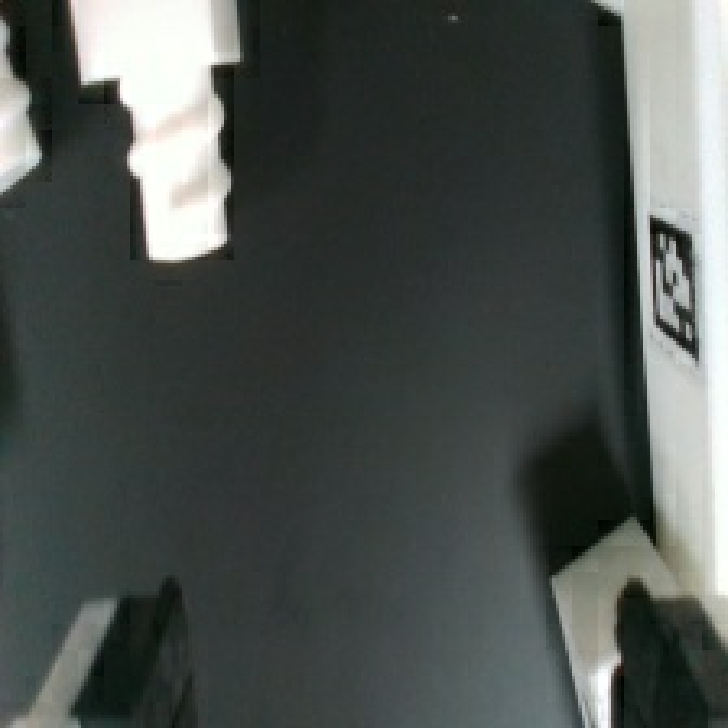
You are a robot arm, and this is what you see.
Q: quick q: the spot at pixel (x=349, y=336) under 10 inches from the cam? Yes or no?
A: yes
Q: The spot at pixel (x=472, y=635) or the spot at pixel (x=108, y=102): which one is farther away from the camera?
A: That's the spot at pixel (x=472, y=635).
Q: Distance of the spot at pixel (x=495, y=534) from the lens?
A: 6.8 inches, roughly.
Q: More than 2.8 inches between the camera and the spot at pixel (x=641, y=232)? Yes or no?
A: yes
